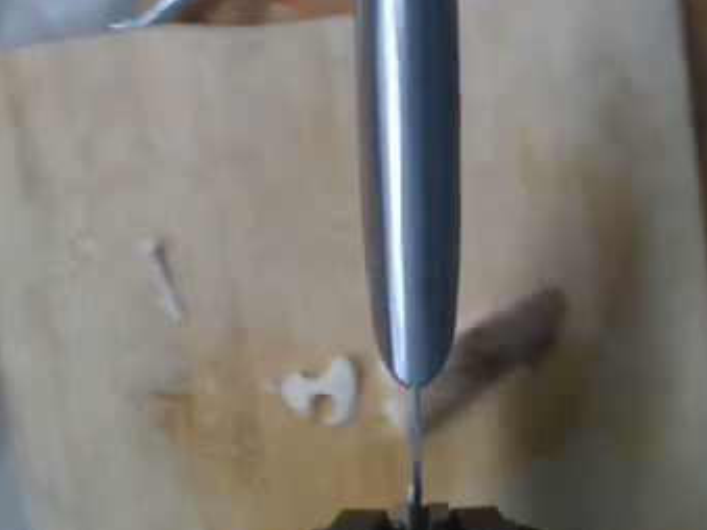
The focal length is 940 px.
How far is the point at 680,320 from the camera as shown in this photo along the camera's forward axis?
311 millimetres

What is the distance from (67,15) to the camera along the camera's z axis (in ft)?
1.042

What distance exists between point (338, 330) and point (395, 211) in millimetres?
165

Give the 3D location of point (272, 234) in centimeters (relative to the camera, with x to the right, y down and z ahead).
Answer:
(-2.6, -1.0, 30.8)

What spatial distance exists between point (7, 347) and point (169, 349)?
50mm

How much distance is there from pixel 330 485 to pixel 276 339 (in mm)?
52

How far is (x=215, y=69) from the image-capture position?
0.304 meters

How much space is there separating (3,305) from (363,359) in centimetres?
11.5

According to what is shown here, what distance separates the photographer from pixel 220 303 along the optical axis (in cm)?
31.0

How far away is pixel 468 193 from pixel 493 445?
85 mm

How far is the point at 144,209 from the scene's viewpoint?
307 mm

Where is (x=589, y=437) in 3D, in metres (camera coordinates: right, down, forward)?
(0.080, 0.058, 0.314)

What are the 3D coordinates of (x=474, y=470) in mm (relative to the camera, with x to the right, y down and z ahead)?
(41, 69, 315)

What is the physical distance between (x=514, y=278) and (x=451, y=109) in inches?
6.65

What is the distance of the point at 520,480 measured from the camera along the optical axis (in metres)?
0.316

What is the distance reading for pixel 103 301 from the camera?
0.310 meters

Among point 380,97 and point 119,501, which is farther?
point 119,501

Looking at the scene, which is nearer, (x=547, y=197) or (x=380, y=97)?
(x=380, y=97)

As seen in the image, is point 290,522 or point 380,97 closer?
point 380,97

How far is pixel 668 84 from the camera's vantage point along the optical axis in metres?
0.303

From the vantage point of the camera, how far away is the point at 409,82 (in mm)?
143
